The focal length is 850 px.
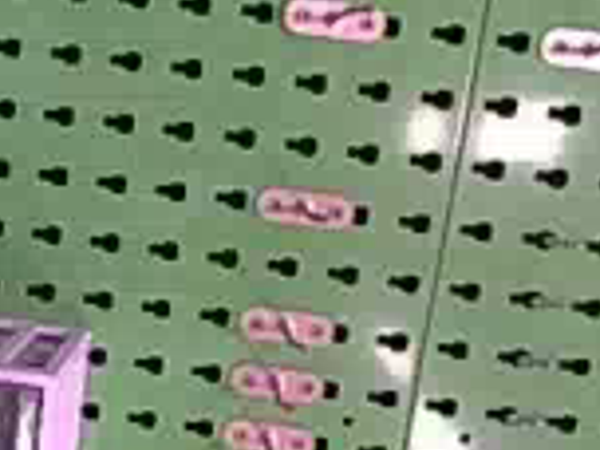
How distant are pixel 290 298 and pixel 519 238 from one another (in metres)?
0.19

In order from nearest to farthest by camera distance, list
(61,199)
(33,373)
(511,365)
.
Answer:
(33,373), (61,199), (511,365)

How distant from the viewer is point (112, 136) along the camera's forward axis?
692mm

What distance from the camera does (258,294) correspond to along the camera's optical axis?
717 mm

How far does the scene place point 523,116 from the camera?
0.72 metres

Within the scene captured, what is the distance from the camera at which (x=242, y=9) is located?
702mm

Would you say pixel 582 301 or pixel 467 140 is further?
pixel 582 301

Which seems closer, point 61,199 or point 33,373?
point 33,373

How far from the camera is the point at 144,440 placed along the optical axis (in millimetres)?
722

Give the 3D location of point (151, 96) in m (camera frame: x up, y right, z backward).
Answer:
(0.104, -0.122, -0.693)

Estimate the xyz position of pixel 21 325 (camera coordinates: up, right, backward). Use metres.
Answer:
(-0.084, -0.232, -0.683)

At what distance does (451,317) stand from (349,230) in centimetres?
11.2

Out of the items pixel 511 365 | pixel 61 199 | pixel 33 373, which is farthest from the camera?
pixel 511 365

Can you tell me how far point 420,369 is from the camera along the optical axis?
2.415 ft

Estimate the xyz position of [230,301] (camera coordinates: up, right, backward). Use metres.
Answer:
(-0.065, -0.059, -0.715)

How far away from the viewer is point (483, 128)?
2.362 ft

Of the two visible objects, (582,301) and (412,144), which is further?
(582,301)

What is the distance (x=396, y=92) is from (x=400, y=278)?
0.15 metres

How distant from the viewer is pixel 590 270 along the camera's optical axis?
74.0 centimetres

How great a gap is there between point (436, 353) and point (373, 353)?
0.05 metres

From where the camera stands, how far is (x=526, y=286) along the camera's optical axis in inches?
28.95

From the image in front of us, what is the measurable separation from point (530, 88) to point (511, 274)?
5.80 inches

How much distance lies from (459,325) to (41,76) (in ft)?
1.31
